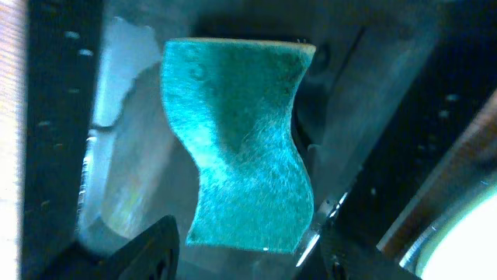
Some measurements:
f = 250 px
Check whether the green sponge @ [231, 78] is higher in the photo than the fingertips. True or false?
true
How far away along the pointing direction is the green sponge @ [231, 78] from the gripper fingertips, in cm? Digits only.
4.3
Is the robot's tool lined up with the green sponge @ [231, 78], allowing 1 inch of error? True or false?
false
